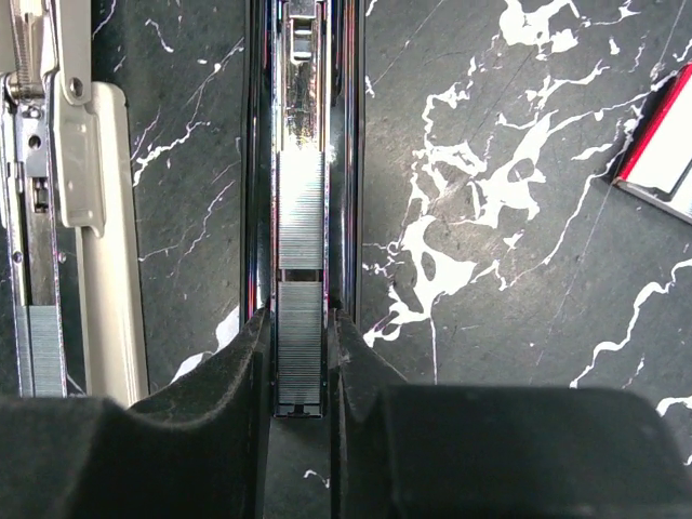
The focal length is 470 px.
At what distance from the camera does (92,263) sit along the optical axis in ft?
0.496

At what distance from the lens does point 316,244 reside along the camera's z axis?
0.132 metres

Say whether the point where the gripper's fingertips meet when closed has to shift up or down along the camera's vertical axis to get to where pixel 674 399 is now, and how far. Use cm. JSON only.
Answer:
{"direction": "down", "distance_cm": 2.8}

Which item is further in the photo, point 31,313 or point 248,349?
point 31,313

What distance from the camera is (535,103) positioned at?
0.152 meters

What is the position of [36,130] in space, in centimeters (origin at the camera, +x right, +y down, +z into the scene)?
(-9.2, -3.8, 13.4)

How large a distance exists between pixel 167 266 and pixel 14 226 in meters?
0.047

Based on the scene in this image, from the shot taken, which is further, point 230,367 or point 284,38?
point 284,38

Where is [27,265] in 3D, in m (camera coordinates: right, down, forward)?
(-0.097, 0.002, 0.138)

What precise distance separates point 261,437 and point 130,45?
134 mm

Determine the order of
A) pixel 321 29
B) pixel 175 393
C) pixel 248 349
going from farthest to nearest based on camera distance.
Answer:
1. pixel 321 29
2. pixel 248 349
3. pixel 175 393

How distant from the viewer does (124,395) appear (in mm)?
161

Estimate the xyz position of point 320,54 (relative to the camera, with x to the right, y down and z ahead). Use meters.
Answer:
(-0.007, -0.056, 0.127)

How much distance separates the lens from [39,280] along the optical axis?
138mm

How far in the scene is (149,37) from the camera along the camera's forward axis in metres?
0.155

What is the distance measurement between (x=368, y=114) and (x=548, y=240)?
7.3 centimetres

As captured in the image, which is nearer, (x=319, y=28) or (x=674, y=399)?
(x=319, y=28)

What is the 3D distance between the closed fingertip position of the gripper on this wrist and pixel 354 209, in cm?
4.0

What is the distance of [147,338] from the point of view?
16.8 cm

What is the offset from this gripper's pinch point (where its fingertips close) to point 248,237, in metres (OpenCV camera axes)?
(-0.019, -0.027, 0.009)

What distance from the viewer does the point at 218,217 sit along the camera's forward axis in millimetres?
161

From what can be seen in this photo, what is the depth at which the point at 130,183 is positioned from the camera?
0.160 metres

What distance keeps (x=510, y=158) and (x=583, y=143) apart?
2.3cm

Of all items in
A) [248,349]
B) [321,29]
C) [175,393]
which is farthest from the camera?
[321,29]

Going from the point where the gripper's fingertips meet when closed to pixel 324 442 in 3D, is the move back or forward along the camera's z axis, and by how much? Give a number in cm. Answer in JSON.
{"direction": "forward", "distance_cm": 2.0}

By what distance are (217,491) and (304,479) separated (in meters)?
0.109
